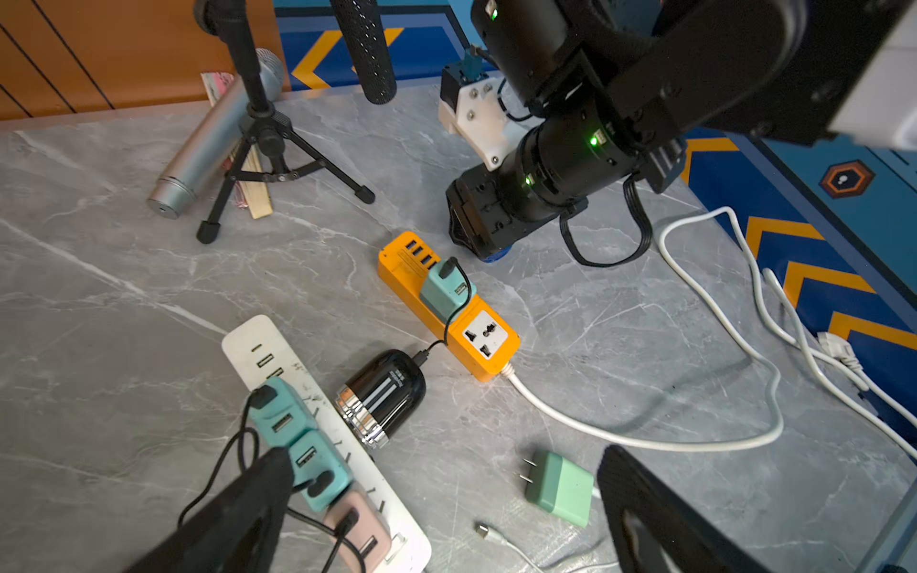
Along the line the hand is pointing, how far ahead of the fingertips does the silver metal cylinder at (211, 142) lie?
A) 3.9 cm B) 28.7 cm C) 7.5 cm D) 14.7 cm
B
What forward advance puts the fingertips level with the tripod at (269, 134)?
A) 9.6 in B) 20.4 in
A
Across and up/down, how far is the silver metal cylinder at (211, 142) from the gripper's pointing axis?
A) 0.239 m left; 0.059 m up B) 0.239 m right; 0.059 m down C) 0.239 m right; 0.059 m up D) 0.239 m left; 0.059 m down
A
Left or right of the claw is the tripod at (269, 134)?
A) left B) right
A
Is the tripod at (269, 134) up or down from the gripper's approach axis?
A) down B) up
B
